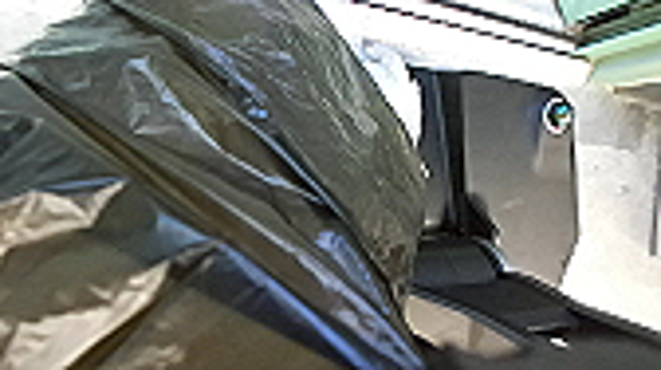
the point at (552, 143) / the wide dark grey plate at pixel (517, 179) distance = 3.7 inches.
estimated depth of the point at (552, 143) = 22.3 inches.
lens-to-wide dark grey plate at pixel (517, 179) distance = 21.3 inches.
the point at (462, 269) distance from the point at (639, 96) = 42.9 inches.
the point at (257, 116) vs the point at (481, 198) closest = The point at (257, 116).
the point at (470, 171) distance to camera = 20.2 inches.
